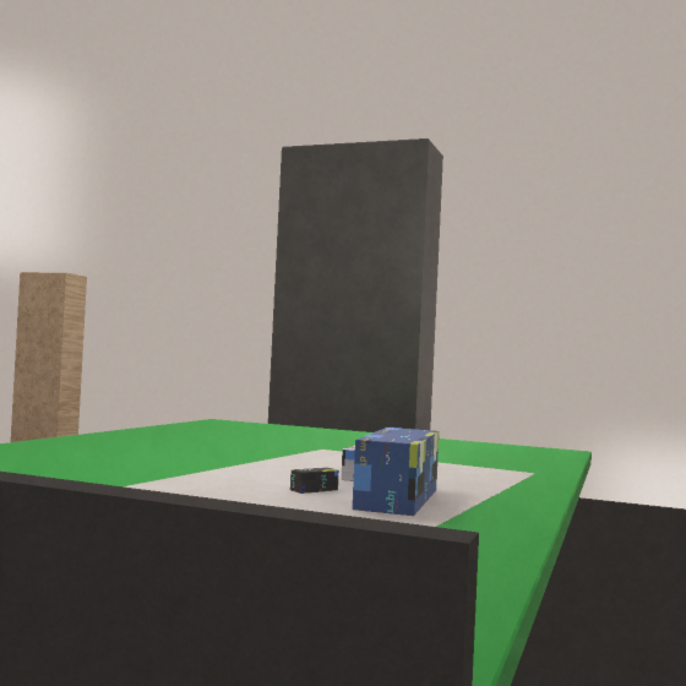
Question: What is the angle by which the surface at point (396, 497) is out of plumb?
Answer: Approximately 0°.

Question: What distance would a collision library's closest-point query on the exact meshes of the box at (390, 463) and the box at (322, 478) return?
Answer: Approximately 5 centimetres.

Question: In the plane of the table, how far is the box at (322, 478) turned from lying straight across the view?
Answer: Approximately 38°.

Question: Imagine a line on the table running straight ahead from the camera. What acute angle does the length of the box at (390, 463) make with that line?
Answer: Approximately 15°.

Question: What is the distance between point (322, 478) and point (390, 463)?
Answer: Approximately 14 centimetres.

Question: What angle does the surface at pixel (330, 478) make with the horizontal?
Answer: Approximately 90°.

